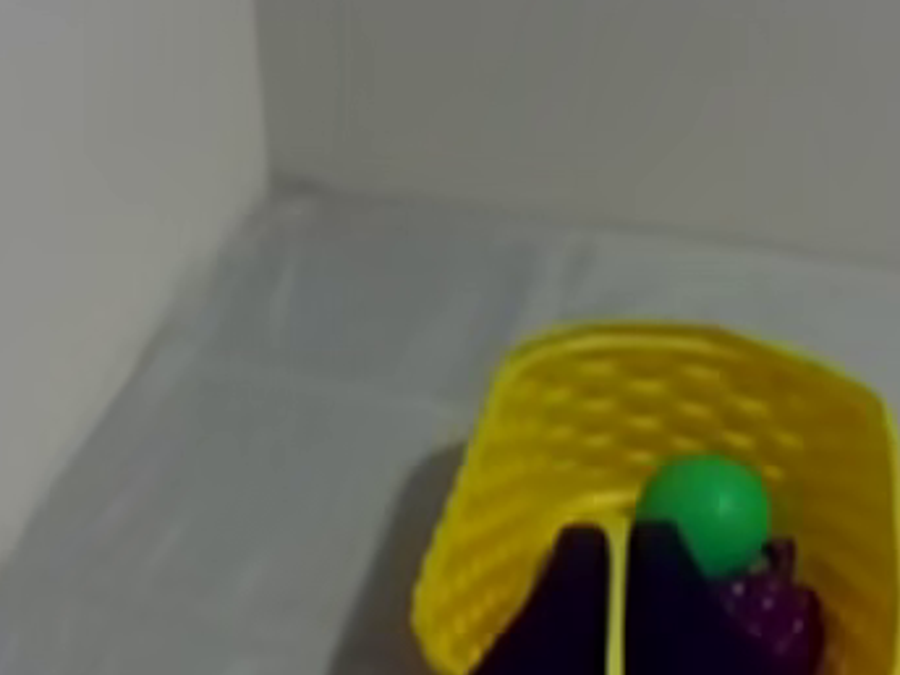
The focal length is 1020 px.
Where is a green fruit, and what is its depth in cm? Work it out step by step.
Location: (707, 498)
Edges: (661, 466), (759, 549)
Size in the image = sqrt((759 - 661)^2 + (549 - 466)^2) = 128 px
Real size: about 6.3 cm
Distance = focal length * real size / size in the image = 1020 * 6.3 / 128 = 50.2 cm
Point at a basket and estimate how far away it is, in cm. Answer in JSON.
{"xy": [616, 396], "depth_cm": 50.9}
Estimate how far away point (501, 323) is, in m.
0.67
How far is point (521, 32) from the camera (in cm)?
69.8
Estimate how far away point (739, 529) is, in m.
0.46
